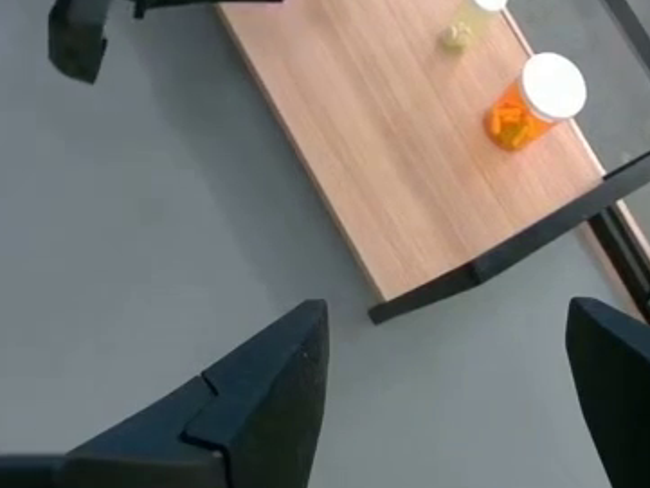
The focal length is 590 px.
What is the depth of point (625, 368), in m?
0.084
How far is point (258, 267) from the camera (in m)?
0.394
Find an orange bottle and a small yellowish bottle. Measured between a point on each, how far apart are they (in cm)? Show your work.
Orange bottle: pixel (541, 101), depth ≈ 36.1 cm
Small yellowish bottle: pixel (485, 2), depth ≈ 37.3 cm
Offset across the image ≈ 7.4 cm
Depth offset = 37.3 - 36.1 = 1.2 cm
Distance = √(offset across the image² + depth offset²) = √(7.4² + 1.2²) = 7.5 cm
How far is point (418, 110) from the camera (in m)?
0.408
